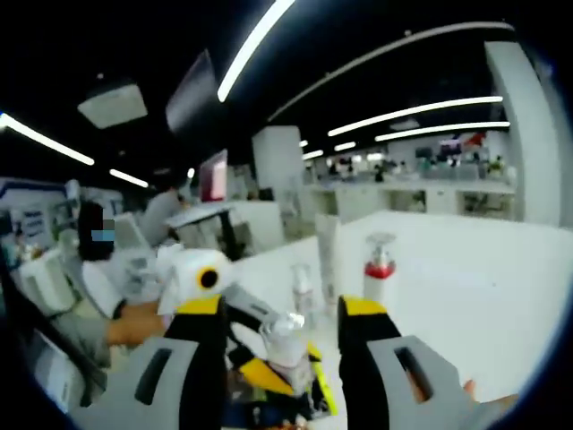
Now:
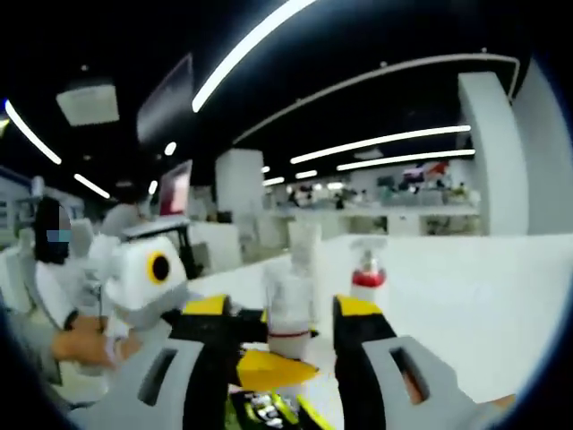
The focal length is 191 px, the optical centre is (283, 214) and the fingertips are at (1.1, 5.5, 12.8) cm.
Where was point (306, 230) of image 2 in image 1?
[328, 221]
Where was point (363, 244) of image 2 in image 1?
[374, 238]
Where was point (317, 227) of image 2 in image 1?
[337, 219]
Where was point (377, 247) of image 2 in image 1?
[387, 242]
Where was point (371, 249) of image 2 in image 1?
[380, 244]
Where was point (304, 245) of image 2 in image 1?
[326, 234]
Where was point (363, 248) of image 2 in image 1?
[374, 242]
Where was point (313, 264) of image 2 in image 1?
[334, 250]
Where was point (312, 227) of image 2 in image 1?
[333, 218]
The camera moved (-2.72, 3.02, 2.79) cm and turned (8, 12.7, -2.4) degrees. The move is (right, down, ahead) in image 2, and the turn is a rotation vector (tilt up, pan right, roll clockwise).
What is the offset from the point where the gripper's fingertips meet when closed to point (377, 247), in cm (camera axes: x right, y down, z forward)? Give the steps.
Match in image 1: (387, 242)
Lens distortion: noticeable, but triangulation still works here
Corrected for the turn = (387, 242) rotated by (-8, -12.7, 2.4) degrees = (338, 270)
Disparity in x = 338 − 377 = -39 px
Pixels from centre = 338 − 283 = 55 px
Depth = (focal length × move right − pixels from centre × move ahead) / disparity = (191 × (-2.72) − 55 × 2.79) / (-39) = (-519.52 − 153.45) / (-39) = -672.97 / (-39) = 17.3 cm
Right of the camera ≈ 9.4 cm
Down from the camera ≈ 3.3 cm
From the fingertips = (right, down, depth) − fingertips = (9.4, 3.3, 17.3) − (1.1, 5.5, 12.8) = (8.3, -2.2, 4.5) cm
Would the fingertips close on that exact spot? no
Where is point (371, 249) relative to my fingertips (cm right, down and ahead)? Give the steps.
Match in image 1: (380, 244)
Lens distortion: too large to triangulate
Depth by eye ≈ 18.4 cm
Right of the camera ≈ 9.2 cm
Down from the camera ≈ 3.7 cm
From the fingertips = (right, down, depth) − fingertips = (9.2, 3.7, 18.4) − (1.1, 5.5, 12.8) = (8.1, -1.8, 5.6) cm
Would the fingertips close on that exact spot? no
